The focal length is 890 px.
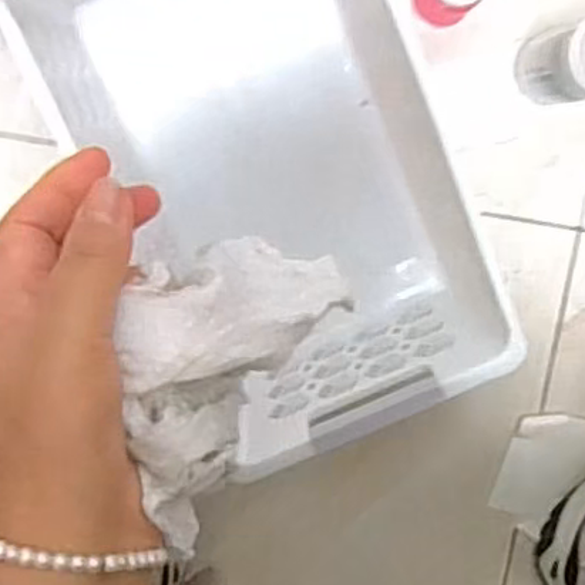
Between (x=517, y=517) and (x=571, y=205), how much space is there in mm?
234

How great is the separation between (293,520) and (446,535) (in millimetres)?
116

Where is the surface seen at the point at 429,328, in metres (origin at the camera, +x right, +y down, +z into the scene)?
(0.089, 0.023, 0.571)

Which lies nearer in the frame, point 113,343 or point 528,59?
point 113,343

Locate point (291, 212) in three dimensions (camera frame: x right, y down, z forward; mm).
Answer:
(-1, -55, 614)

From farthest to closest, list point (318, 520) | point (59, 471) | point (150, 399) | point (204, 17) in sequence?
point (318, 520) → point (204, 17) → point (150, 399) → point (59, 471)

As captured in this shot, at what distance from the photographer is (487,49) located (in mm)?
599

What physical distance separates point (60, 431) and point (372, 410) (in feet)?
0.889

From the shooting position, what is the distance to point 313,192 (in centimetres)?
61.1

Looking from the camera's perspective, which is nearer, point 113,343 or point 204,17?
point 113,343

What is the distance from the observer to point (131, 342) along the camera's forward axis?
0.919 ft

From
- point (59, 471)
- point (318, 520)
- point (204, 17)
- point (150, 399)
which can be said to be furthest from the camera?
point (318, 520)

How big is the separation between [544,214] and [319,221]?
158 mm

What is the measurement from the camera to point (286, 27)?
1.908ft

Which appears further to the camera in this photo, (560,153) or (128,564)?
(560,153)

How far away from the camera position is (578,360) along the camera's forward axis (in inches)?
24.98

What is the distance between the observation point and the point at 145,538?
27.7 cm

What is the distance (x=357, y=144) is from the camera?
1.970 ft

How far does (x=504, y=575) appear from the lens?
66.4cm

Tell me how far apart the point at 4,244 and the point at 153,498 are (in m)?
0.103

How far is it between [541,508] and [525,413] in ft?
0.250

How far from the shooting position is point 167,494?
0.277 metres

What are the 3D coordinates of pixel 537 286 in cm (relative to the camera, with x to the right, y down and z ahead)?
(17.4, -0.4, 62.3)
